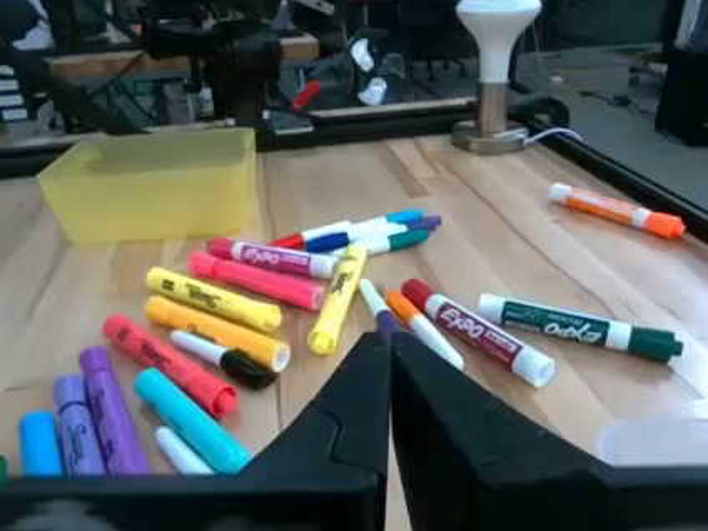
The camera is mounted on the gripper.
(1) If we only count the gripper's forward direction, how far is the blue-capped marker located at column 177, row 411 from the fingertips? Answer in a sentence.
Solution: Only counting the approach direction, the blue-capped marker located at column 177, row 411 is forward of the fingertip plane by 14.6 cm.
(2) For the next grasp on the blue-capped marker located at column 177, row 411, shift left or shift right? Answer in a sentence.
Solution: In the photo, the blue-capped marker located at column 177, row 411 is found to the left of the gripper.
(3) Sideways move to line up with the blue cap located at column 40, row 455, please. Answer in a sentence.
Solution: In the left-right direction, the blue cap located at column 40, row 455 is displaced from the claw by 15.9 cm to the left.
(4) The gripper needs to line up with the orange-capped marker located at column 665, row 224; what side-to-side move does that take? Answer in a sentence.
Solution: Seen from the wrist camera, the orange-capped marker located at column 665, row 224 is offset from the fingertips by 25.7 cm to the right.
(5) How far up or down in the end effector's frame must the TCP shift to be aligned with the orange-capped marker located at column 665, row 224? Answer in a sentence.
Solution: In the gripper frame, the vertical correction needed to align with the orange-capped marker located at column 665, row 224 is 6.7 cm down.
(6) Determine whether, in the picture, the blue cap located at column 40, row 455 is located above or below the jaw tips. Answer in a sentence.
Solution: The blue cap located at column 40, row 455 appears below the jaw tips in the picture.
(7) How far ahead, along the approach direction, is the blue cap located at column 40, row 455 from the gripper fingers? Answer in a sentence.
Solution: The forward distance from the fingertips along the tool axis to the blue cap located at column 40, row 455 is 11.9 cm.
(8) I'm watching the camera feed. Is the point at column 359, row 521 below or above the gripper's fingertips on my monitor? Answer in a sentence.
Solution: The point at column 359, row 521 appears below the gripper's fingertips in the image.
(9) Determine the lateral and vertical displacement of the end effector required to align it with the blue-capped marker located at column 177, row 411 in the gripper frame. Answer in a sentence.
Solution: In the end effector's frame, pointing the fingers straight at the blue-capped marker located at column 177, row 411 calls for a shift of 9.8 cm to the left and 11.5 cm down.
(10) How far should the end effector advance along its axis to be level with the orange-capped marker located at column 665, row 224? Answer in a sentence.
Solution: In the gripper's forward direction, the gap from the tips to the orange-capped marker located at column 665, row 224 measures 33.8 cm.
